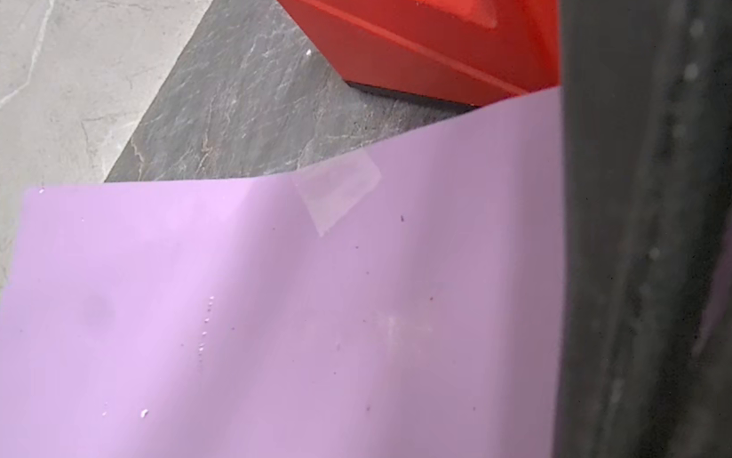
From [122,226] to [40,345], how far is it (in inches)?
1.43

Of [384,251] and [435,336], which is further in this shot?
[384,251]

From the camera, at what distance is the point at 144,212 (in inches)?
7.44

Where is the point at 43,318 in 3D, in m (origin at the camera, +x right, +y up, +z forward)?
(-0.085, -0.025, 0.189)

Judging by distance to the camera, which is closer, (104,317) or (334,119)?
(104,317)

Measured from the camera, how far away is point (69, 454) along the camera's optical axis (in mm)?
157

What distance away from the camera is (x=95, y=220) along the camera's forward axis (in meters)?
0.196

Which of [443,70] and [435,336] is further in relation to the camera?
[443,70]

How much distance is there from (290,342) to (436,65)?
147 millimetres

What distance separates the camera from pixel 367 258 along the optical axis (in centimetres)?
12.9

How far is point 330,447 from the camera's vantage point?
110mm

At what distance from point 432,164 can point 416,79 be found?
0.148 m

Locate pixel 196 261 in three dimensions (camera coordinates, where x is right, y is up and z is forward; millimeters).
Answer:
(-41, -9, 170)

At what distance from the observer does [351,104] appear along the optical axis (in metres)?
0.322

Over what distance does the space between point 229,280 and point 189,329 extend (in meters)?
0.014

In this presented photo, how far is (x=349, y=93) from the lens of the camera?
329 millimetres

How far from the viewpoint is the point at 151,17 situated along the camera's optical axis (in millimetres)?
528
